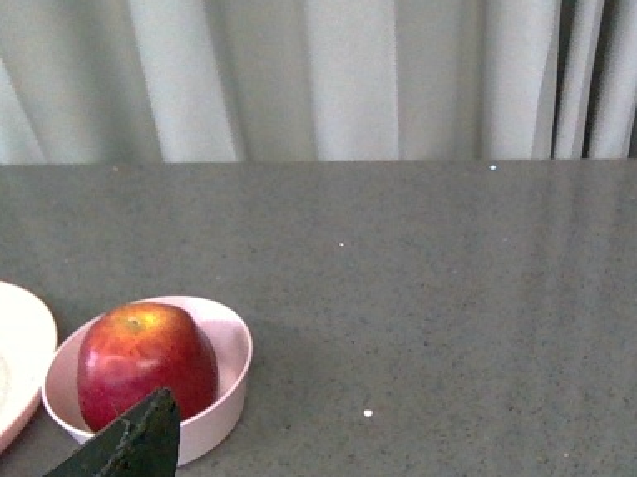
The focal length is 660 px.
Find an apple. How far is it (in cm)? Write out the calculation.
Pixel: (143, 346)
Edges: (77, 372), (214, 354)
Size in pixels = √((214 - 77)² + (372 - 354)²) = 138 px
Real size ≈ 7.4 cm
Depth = focal length × real size / size in pixels = 660 × 7.4 / 138 = 35.4 cm
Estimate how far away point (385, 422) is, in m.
0.406
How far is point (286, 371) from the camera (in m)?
0.446
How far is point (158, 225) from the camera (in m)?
0.616
